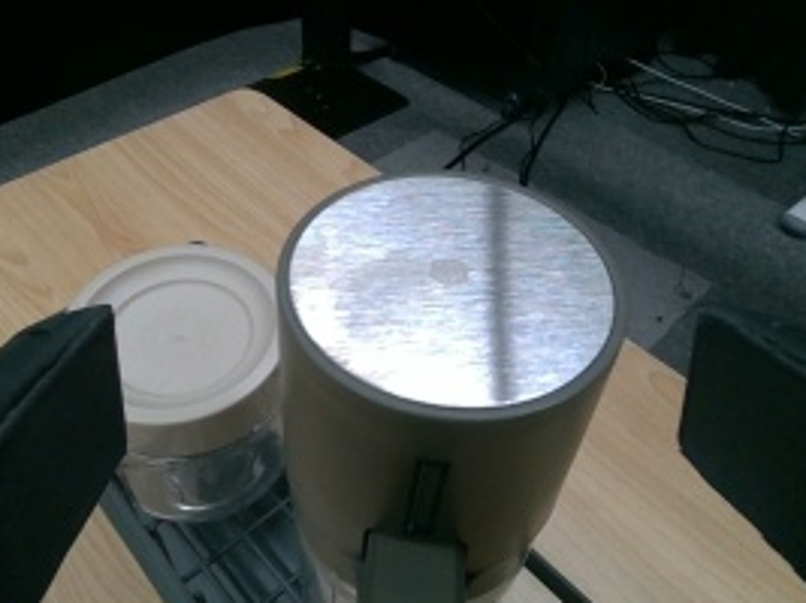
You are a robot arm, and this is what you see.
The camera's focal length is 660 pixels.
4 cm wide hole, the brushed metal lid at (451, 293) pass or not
no

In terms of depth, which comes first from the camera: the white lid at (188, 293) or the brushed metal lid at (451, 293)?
the brushed metal lid

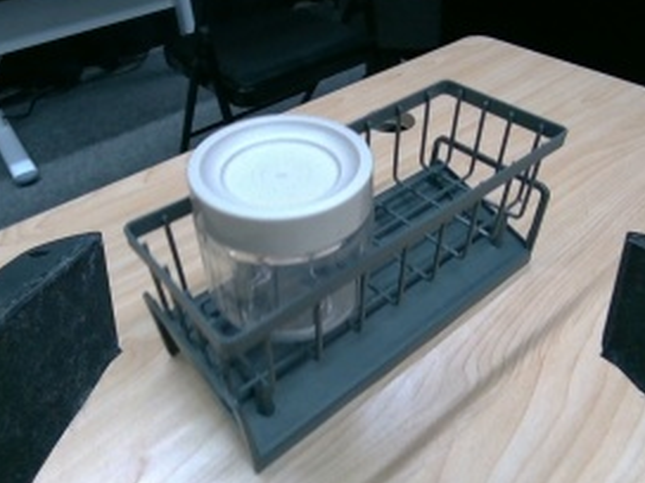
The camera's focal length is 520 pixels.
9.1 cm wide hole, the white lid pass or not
yes

